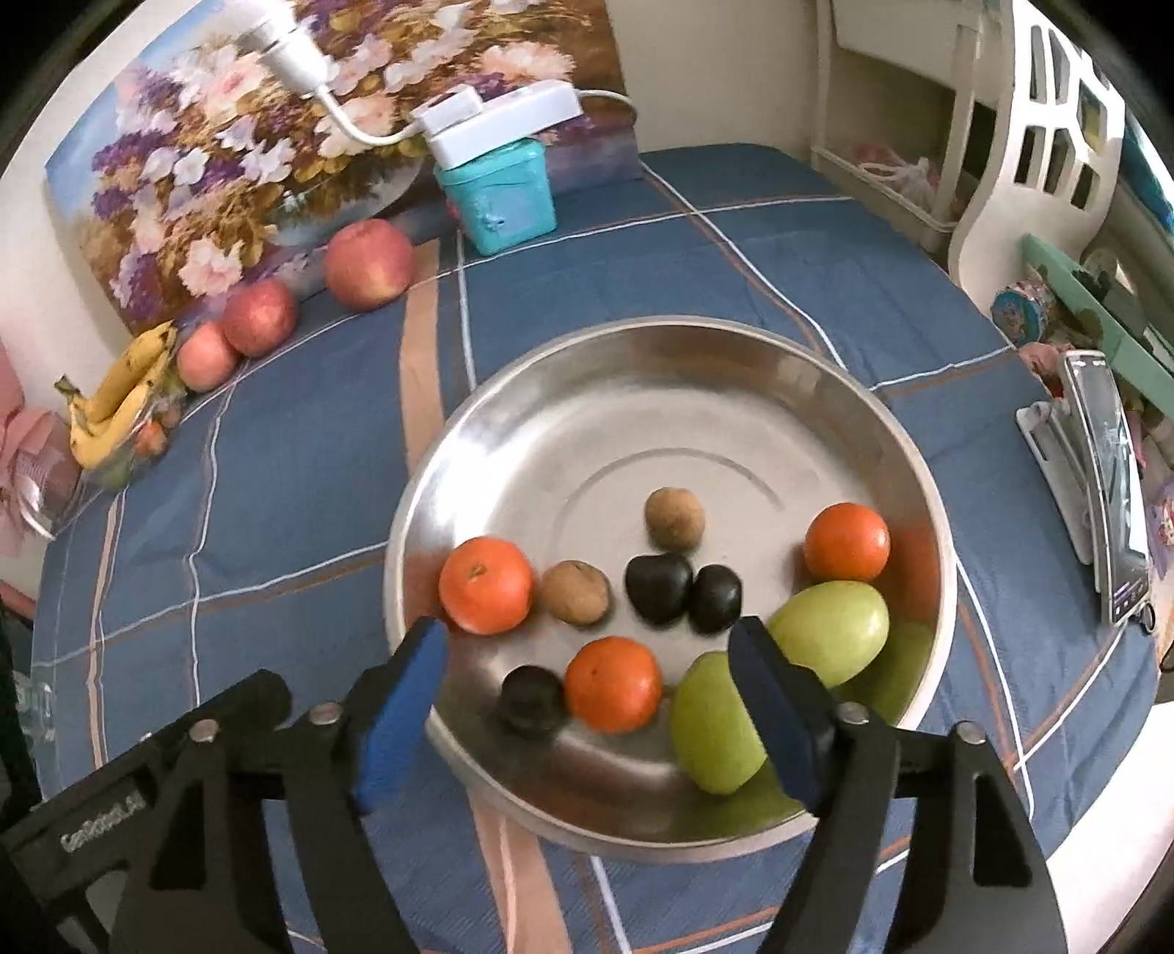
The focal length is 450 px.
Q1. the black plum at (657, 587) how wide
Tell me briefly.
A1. The black plum at (657, 587) has a width of 2.6 cm.

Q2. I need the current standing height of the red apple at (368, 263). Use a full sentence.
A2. As it sits, the red apple at (368, 263) is 6.3 cm tall.

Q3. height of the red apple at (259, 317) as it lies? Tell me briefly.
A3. The red apple at (259, 317) rises 5.8 cm from the table.

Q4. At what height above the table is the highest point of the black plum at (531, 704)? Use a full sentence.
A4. Measured up from the table, the highest point of the black plum at (531, 704) is at 1.9 cm.

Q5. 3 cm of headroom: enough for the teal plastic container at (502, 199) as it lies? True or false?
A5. False.

